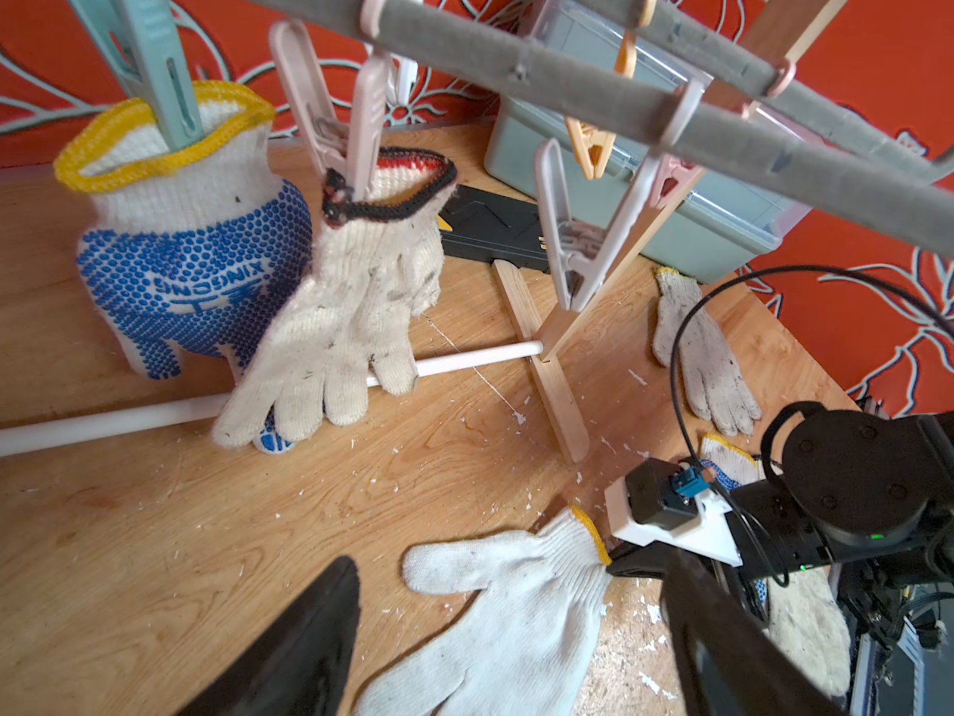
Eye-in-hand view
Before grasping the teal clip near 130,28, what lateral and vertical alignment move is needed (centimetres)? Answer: 11.8cm left, then 11.4cm up.
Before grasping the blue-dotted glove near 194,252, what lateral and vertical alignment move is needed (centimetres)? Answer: 15.3cm left, then 3.9cm up.
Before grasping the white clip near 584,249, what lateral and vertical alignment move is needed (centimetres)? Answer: 2.5cm right, then 5.5cm up.
